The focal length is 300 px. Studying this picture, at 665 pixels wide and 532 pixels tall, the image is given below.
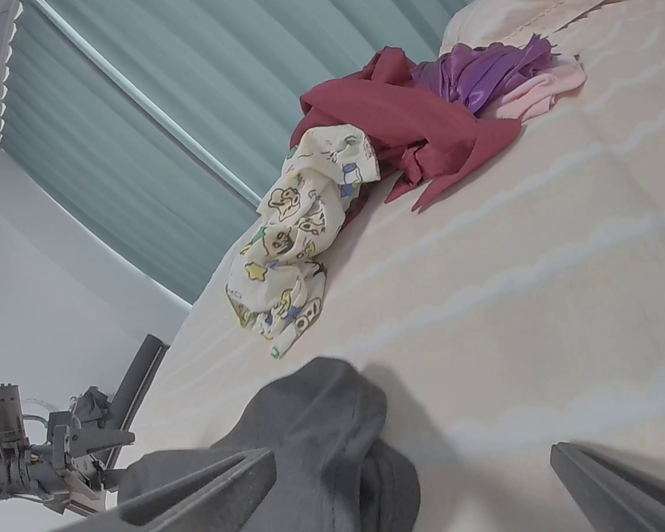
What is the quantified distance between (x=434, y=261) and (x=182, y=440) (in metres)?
0.461

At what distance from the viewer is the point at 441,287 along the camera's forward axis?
17.8cm

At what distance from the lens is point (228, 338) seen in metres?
0.516

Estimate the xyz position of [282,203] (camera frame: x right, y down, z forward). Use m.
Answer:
(-0.060, -0.073, 0.365)

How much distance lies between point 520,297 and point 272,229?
264mm

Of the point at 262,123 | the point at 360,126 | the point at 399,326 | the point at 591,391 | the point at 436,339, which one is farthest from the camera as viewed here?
the point at 262,123

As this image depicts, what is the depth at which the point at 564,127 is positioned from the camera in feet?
0.587

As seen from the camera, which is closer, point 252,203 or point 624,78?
point 624,78

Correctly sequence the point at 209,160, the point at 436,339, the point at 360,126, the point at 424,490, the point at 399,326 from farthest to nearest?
the point at 209,160, the point at 360,126, the point at 399,326, the point at 436,339, the point at 424,490

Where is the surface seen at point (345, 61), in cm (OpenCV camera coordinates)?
(2.2, -93.9, 128.3)

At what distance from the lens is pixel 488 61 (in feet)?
0.858

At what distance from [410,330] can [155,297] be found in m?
3.034

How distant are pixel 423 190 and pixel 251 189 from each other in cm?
173.7

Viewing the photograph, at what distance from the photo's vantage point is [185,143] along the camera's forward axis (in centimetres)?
174.4

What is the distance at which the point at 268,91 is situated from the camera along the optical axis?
1.460 metres

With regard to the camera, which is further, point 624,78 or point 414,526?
point 624,78

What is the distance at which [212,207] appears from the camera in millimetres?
2044

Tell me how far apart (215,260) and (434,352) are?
244.6cm

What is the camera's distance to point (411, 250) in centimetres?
23.6

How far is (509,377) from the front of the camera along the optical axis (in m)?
0.106

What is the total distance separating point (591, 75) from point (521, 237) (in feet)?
0.722

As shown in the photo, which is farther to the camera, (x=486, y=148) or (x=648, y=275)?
(x=486, y=148)

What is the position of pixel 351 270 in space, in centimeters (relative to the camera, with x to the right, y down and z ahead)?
(1.8, 0.4, 30.2)
